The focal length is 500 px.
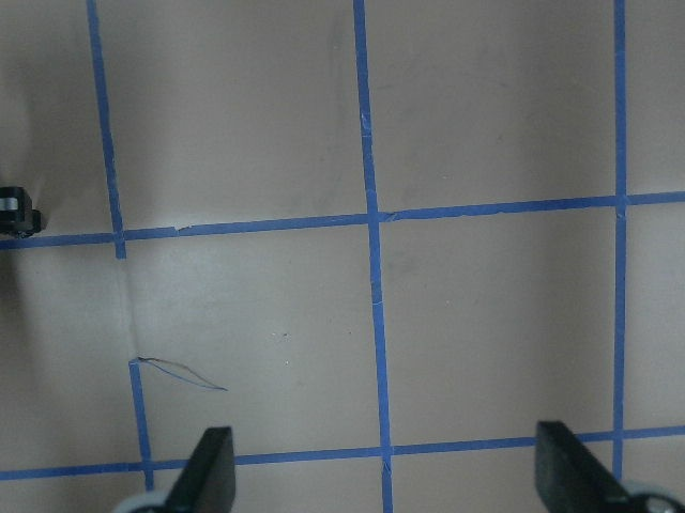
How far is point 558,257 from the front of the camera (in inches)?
19.09

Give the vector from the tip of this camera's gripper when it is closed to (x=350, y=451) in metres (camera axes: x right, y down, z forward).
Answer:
(-0.006, 0.144, 0.353)

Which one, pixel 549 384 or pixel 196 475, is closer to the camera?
pixel 196 475

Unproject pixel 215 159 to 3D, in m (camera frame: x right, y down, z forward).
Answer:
(-0.122, -0.092, 0.471)

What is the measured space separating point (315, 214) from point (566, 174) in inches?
9.55

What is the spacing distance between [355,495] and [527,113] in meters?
0.419

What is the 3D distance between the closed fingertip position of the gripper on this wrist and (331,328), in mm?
336

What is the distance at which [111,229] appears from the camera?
1.574 feet

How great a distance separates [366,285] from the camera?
48.8cm

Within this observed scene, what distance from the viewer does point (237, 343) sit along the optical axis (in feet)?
1.629

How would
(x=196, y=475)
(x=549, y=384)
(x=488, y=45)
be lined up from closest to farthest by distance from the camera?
(x=196, y=475), (x=488, y=45), (x=549, y=384)

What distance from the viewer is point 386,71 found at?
18.10 inches

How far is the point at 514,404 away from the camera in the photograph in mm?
506

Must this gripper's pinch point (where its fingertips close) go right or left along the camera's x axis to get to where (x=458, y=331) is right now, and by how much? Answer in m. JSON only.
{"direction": "right", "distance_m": 0.101}

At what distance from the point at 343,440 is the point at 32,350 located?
325 mm

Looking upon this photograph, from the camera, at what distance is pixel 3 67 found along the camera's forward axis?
18.03 inches

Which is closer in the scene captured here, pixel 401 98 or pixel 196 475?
pixel 196 475

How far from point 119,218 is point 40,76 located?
0.148 m

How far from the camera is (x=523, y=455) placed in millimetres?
514

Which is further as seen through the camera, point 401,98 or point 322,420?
point 322,420

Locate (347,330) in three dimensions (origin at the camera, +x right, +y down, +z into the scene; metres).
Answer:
(0.003, 0.074, 0.495)

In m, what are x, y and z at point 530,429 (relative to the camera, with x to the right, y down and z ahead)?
(0.190, 0.177, 0.510)

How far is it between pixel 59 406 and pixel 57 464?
0.064 meters

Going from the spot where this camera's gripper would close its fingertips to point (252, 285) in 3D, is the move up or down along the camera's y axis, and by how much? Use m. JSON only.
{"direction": "up", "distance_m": 0.029}

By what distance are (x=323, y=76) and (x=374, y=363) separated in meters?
0.282

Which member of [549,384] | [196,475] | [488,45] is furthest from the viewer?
[549,384]

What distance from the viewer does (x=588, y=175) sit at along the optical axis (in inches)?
18.65
